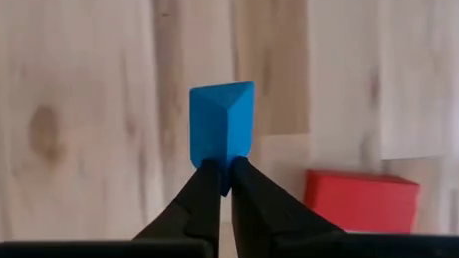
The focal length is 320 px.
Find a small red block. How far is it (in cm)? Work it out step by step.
Position in the image: (361, 200)
Opposite edges: (304, 198), (417, 206)
Size in the image = sqrt((417 - 304)^2 + (206 - 198)^2) = 113 px
Real size ≈ 6.6 cm
Depth = focal length * real size / size in the image = 320 * 6.6 / 113 = 18.7 cm
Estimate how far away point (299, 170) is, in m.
0.194
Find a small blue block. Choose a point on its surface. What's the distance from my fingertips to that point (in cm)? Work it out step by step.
Where the fingertips would meet: at (224, 172), depth ≈ 10.9 cm
Small blue block: at (222, 122), depth ≈ 10.0 cm
Ahead = object depth - fingertip depth = 10.0 - 10.9 = -0.9 cm
Right of the fingertips ≈ -0.1 cm
Down from the fingertips ≈ -1.7 cm
Distance = sqrt(ahead^2 + right^2 + down^2) = sqrt((-0.9)^2 + (-0.1)^2 + (-1.7)^2) = 1.9 cm
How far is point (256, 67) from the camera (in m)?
0.187
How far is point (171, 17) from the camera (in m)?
0.182
